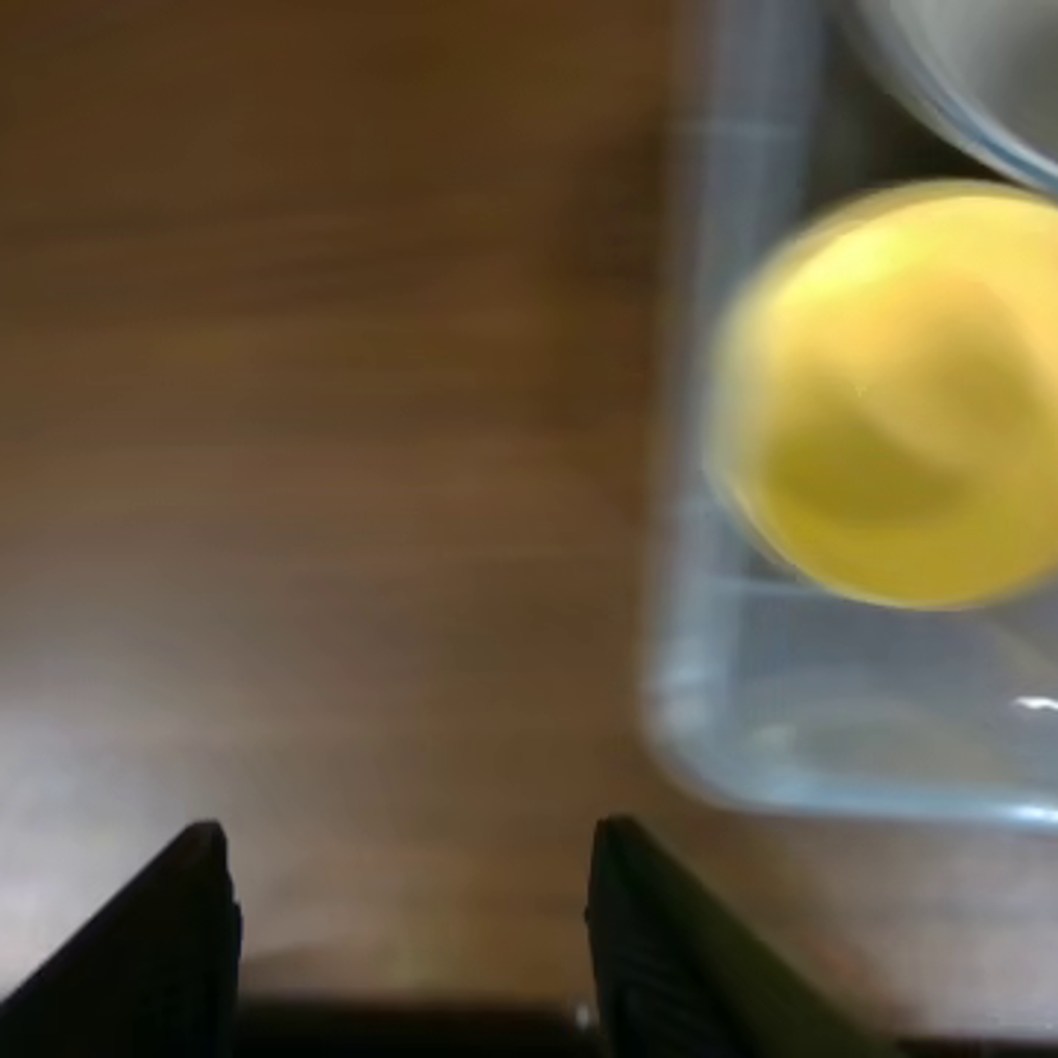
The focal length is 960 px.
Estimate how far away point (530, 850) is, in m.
0.391
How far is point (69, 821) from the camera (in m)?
0.418
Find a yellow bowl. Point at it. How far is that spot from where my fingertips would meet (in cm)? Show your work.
Where the fingertips would meet: pixel (413, 870), depth ≈ 9.5 cm
Yellow bowl: pixel (944, 354), depth ≈ 31.0 cm
Ahead = object depth − fingertip depth = 31.0 − 9.5 = 21.5 cm
Right of the fingertips ≈ 17.1 cm
Down from the fingertips ≈ -9.2 cm
Total distance = √(ahead² + right² + down²) = √(21.5² + 17.1² + (-9.2)²) = 29.0 cm
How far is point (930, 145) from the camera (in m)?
0.315
